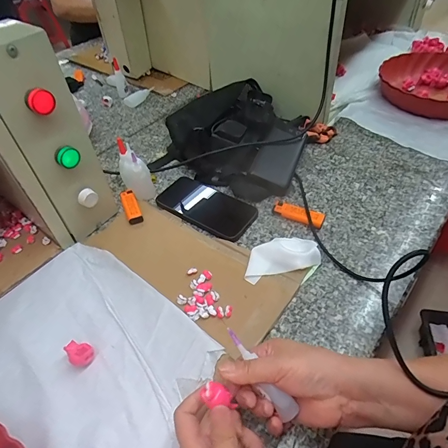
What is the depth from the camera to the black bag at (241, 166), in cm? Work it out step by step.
Edges: (167, 117), (299, 160)
Actual span parallel to the image plane: about 27.1 cm
Span in the image = sqrt((299 - 167)^2 + (160 - 117)^2) = 139 px
Focal length: about 340 px
Depth = focal length * actual span / span in the image = 340 * 27.1 / 139 = 66.3 cm
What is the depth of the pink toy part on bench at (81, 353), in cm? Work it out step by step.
Edges: (63, 350), (94, 350)
Actual span parallel to the image plane: about 3.5 cm
Span in the image = 94 - 63 = 31 px
Depth = focal length * actual span / span in the image = 340 * 3.5 / 31 = 38.4 cm
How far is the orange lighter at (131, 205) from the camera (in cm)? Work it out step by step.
Edges: (125, 190), (137, 223)
Actual span parallel to the image plane: about 5.9 cm
Span in the image = sqrt((137 - 125)^2 + (223 - 190)^2) = 35 px
Depth = focal length * actual span / span in the image = 340 * 5.9 / 35 = 57.3 cm
